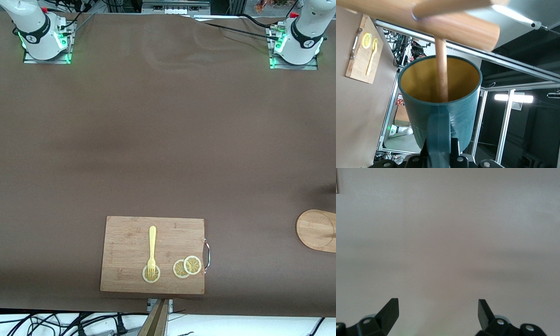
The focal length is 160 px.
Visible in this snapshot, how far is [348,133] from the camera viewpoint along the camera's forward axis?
28.79 inches

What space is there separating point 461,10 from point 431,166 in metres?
0.12

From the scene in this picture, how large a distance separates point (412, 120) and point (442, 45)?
7.8 cm

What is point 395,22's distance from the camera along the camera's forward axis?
0.12 metres

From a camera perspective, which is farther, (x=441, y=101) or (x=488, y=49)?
(x=441, y=101)

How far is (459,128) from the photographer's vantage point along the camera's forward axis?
148 mm

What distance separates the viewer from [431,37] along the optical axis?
0.74m

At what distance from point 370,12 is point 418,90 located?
91mm

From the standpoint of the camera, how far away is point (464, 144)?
17.2cm

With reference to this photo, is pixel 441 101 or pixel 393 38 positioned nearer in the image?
pixel 441 101

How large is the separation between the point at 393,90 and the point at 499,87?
4.818 feet

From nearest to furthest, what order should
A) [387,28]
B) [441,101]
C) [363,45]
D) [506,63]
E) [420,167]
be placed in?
[420,167]
[441,101]
[363,45]
[387,28]
[506,63]

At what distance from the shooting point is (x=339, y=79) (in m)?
0.52

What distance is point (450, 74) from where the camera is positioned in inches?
7.41

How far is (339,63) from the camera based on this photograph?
1.621ft

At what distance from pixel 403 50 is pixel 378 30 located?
920mm

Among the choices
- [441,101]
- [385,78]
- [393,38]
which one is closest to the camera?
[441,101]

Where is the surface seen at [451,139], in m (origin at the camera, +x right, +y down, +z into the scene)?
(0.003, 0.054, 0.152)

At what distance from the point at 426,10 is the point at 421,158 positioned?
10.7 cm

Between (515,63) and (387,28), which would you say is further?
(515,63)

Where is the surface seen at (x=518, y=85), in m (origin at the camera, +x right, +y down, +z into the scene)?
(0.639, 0.015, 1.406)

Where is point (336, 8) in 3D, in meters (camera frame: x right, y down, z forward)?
(-0.288, -0.193, 0.413)

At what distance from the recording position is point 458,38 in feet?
0.41
